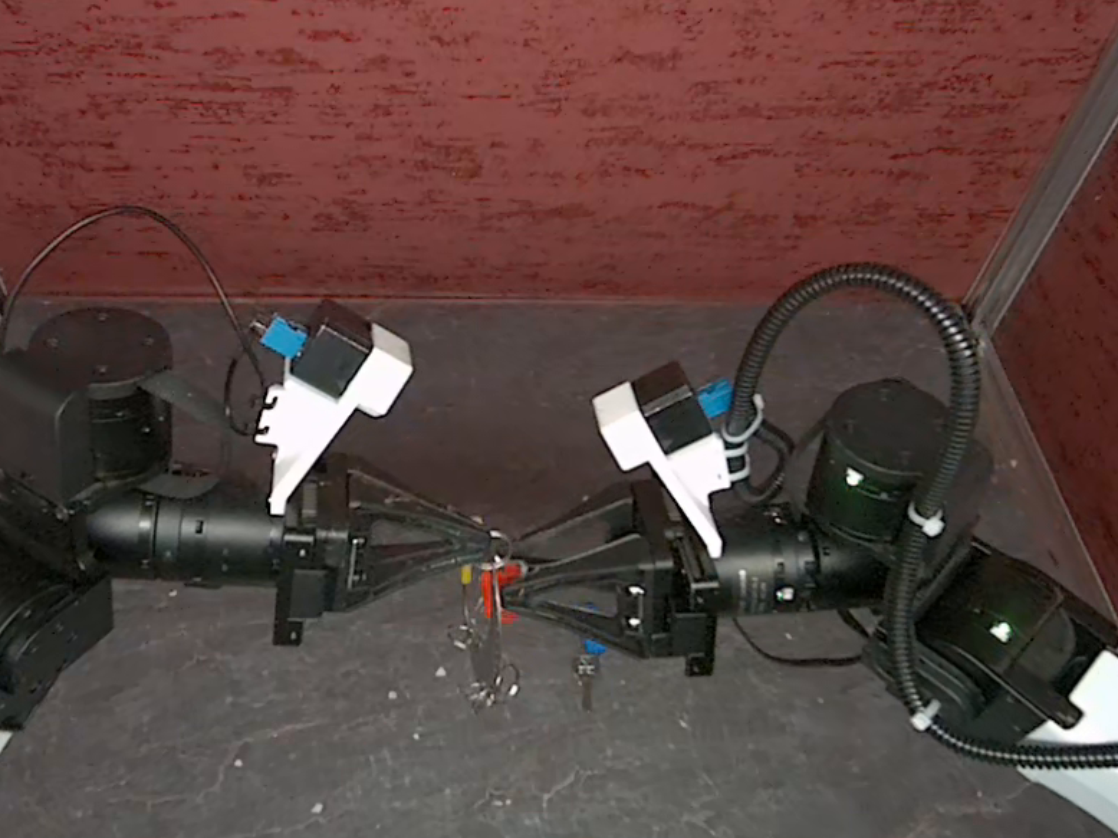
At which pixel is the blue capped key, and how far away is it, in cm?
(592, 650), 95.1 cm
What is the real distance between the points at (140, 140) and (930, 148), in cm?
83.8
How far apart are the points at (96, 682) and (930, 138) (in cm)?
99.3
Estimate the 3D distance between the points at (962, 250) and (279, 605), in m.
1.04
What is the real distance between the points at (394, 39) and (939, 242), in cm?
67.6
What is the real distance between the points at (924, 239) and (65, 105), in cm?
96.1
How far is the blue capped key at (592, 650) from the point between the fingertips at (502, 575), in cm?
44.1
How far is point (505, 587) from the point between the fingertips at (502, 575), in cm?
1.4
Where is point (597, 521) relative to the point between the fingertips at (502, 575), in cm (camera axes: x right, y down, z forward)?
5.0, -2.9, 0.0
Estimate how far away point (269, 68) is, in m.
1.02
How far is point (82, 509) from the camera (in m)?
0.42
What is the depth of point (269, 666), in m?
0.95
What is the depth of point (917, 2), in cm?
97.5
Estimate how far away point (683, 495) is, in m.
0.50
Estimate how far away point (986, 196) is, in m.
1.16
